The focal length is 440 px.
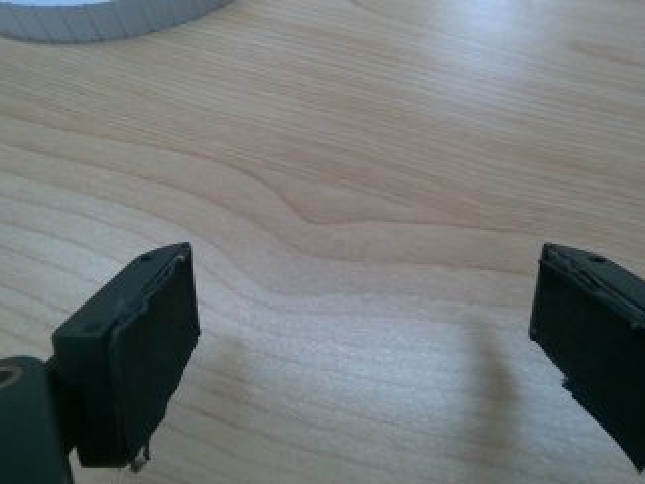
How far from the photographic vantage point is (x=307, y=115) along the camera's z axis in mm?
154

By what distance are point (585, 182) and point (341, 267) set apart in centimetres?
8.3

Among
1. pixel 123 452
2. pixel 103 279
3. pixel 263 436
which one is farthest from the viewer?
pixel 103 279

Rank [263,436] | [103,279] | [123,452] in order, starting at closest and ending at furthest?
[123,452] → [263,436] → [103,279]

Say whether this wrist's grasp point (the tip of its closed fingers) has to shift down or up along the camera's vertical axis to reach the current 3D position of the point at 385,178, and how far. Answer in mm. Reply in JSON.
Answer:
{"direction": "up", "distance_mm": 27}

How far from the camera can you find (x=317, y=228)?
13.2cm

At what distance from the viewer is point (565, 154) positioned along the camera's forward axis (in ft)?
0.471

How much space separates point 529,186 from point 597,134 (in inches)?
1.40

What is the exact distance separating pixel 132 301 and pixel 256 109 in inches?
4.06

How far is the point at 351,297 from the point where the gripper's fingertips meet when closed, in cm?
1.3

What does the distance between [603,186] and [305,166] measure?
0.095 meters

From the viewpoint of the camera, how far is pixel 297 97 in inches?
6.22

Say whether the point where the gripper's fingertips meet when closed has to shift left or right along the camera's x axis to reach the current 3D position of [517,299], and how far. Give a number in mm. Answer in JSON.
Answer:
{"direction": "right", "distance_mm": 44}

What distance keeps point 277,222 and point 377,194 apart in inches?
1.28

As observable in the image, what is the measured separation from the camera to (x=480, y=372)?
0.111 m

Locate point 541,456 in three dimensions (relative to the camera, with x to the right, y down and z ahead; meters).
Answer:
(0.051, 0.050, 0.102)

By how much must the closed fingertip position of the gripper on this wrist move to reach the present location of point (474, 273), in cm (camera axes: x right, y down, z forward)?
(3.4, 0.2, 1.2)

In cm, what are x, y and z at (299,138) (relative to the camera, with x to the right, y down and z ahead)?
(-0.8, -3.5, 14.9)

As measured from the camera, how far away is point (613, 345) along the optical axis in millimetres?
69

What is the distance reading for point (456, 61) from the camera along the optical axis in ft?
0.543

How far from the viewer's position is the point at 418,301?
0.395 ft

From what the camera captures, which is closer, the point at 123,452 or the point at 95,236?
the point at 123,452

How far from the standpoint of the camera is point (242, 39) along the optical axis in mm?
175

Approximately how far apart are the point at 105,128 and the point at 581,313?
153 mm

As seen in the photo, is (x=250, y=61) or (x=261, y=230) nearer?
(x=261, y=230)

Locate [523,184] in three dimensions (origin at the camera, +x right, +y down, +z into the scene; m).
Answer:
(0.064, -0.018, 0.138)

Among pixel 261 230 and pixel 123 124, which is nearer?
pixel 261 230
